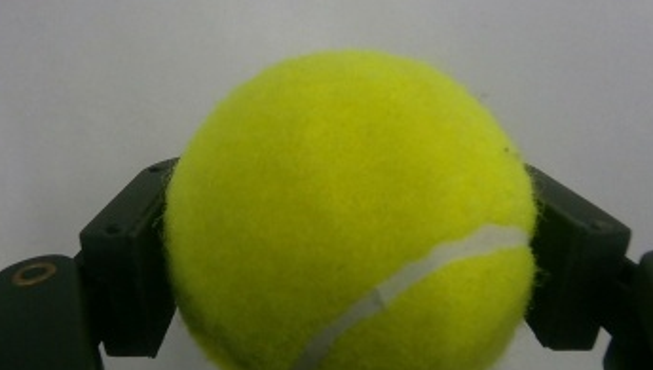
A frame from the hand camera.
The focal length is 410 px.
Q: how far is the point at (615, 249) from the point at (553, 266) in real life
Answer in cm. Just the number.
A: 1.0
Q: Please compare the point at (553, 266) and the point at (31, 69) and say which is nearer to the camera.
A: point at (553, 266)
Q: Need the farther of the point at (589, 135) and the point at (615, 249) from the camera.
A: point at (589, 135)
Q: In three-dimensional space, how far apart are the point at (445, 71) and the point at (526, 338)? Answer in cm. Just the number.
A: 8.6
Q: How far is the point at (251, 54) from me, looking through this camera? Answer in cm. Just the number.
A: 13.9
